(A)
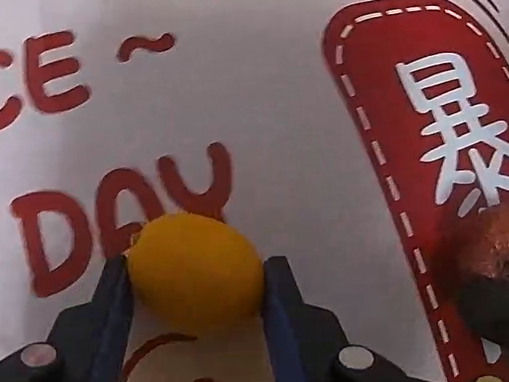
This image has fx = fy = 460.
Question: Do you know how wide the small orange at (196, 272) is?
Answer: approximately 3.3 centimeters

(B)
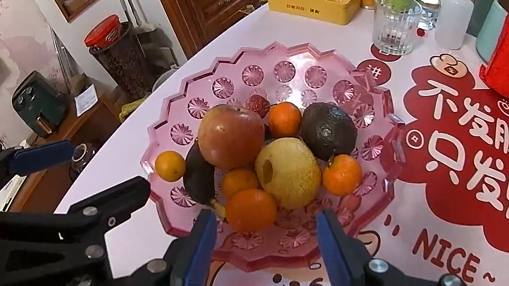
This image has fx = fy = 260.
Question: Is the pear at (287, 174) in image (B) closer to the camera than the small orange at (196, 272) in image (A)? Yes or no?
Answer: no

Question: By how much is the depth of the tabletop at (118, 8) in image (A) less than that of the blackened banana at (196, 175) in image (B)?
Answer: 10.1 centimeters

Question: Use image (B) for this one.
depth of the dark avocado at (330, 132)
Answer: approximately 25.1 centimeters

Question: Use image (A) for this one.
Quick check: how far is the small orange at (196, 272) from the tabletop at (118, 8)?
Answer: approximately 10.2 centimeters

